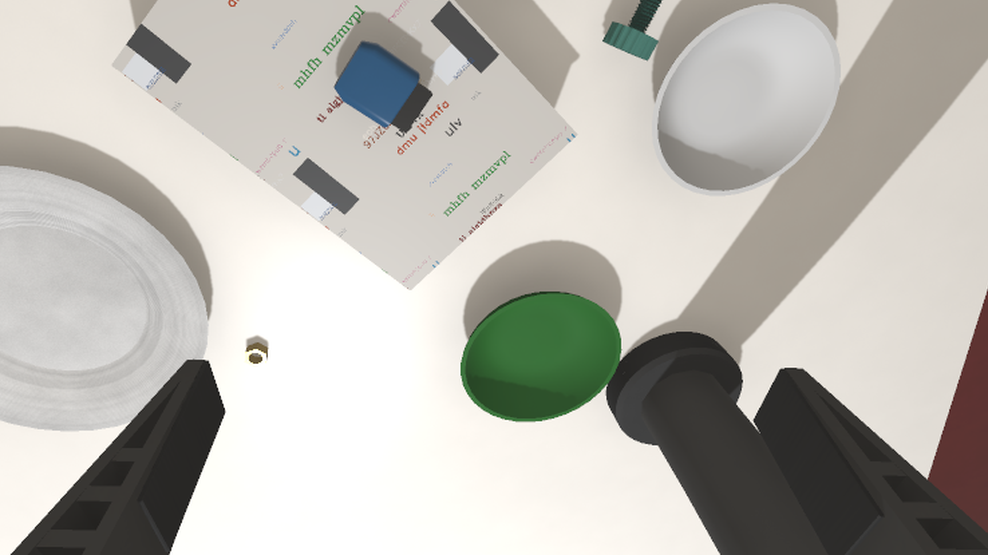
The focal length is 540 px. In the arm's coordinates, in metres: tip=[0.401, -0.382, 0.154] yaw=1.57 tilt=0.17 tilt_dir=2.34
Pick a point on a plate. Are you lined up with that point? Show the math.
Plate: pixel (28, 297)
Where the gripper would land: (418, 141)
Gap right in the picture: about -0.217 m
Gap up in the picture: about -0.093 m
Picture right, in the arm's axes = (cos(yaw), sin(yaw)) = (cos(1.57), sin(1.57)) = (0.001, 1.000)
Picture up, in the arm's axes = (-sin(yaw), cos(yaw)) = (-1.000, 0.001)
Move = gap right * picture right + gap up * picture up = -0.217 * (0.001, 1.000) + (-0.093) * (-1.000, 0.001) = (0.093, -0.217) m
Goal = tip + move = (0.401, -0.382) + (0.093, -0.217) = (0.494, -0.599) m
Distance to move = sqrt(0.093^2 + (-0.217)^2) = 0.236 m
Lined up (within 0.02 m)? 0.236 >= 0.02, so no
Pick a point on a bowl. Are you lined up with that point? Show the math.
Bowl: pixel (540, 356)
Where the gripper would land: (418, 141)
Gap right in the picture: about 0.083 m
Gap up in the picture: about -0.161 m
Picture right, in the arm's axes = (cos(yaw), sin(yaw)) = (cos(1.57), sin(1.57)) = (0.001, 1.000)
Picture up, in the arm's axes = (-sin(yaw), cos(yaw)) = (-1.000, 0.001)
Move = gap right * picture right + gap up * picture up = 0.083 * (0.001, 1.000) + (-0.161) * (-1.000, 0.001) = (0.161, 0.083) m
Goal = tip + move = (0.401, -0.382) + (0.161, 0.083) = (0.562, -0.299) m
Distance to move = sqrt(0.161^2 + 0.083^2) = 0.181 m
Lined up (within 0.02 m)? 0.181 >= 0.02, so no
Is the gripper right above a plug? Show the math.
Plug: pixel (382, 87)
Where the gripper would land: (418, 141)
Gap right in the picture: about -0.016 m
Gap up in the picture: about 0.028 m
Picture right, in the arm's axes = (cos(yaw), sin(yaw)) = (cos(1.57), sin(1.57)) = (0.001, 1.000)
Picture up, in the arm's axes = (-sin(yaw), cos(yaw)) = (-1.000, 0.001)
Move = gap right * picture right + gap up * picture up = -0.016 * (0.001, 1.000) + 0.028 * (-1.000, 0.001) = (-0.028, -0.016) m
Goal = tip + move = (0.401, -0.382) + (-0.028, -0.016) = (0.373, -0.398) m
Distance to move = sqrt((-0.028)^2 + (-0.016)^2) = 0.032 m
Lined up (within 0.02 m)? 0.032 >= 0.02, so no
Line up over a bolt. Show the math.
Bolt: pixel (641, 16)
Where the gripper would land: (418, 141)
Gap right in the picture: about 0.108 m
Gap up in the picture: about 0.051 m
Picture right, in the arm's axes = (cos(yaw), sin(yaw)) = (cos(1.57), sin(1.57)) = (0.001, 1.000)
Picture up, in the arm's axes = (-sin(yaw), cos(yaw)) = (-1.000, 0.001)
Move = gap right * picture right + gap up * picture up = 0.108 * (0.001, 1.000) + 0.051 * (-1.000, 0.001) = (-0.051, 0.108) m
Goal = tip + move = (0.401, -0.382) + (-0.051, 0.108) = (0.350, -0.274) m
Distance to move = sqrt((-0.051)^2 + 0.108^2) = 0.119 m
Lined up to begin with (within 0.02 m)? 0.119 >= 0.02, so no
